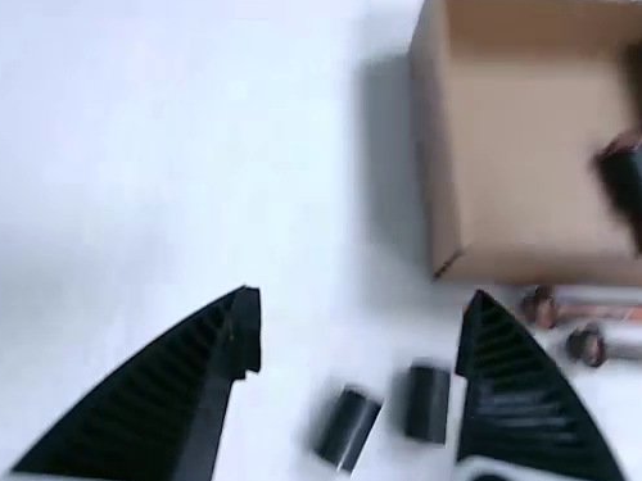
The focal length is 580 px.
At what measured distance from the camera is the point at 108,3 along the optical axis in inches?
11.66

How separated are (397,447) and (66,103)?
0.721 feet

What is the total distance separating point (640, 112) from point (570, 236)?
84 mm

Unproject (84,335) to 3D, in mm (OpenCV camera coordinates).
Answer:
(-101, 40, 243)

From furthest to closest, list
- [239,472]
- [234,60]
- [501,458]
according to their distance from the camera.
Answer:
[234,60], [239,472], [501,458]

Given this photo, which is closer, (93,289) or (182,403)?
(182,403)

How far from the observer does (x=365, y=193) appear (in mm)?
281

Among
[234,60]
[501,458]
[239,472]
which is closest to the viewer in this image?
[501,458]

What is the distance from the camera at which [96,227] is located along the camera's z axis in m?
0.259

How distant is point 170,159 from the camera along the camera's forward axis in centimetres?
27.4

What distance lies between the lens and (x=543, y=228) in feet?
0.936

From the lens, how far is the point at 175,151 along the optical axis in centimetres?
27.5

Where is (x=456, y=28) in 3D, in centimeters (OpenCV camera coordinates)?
(7.0, -11.0, 30.4)

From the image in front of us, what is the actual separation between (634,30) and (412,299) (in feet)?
0.589

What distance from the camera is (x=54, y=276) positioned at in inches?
9.81

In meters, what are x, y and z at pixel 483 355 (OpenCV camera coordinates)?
(0.029, 0.021, 0.108)

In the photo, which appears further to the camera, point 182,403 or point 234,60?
point 234,60

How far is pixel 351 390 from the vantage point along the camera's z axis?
0.781 feet

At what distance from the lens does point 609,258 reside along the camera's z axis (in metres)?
0.251

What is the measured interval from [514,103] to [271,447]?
0.205 m

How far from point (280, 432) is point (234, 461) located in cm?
2.1

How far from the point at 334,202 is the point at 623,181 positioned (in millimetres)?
139

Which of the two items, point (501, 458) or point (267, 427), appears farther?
point (267, 427)
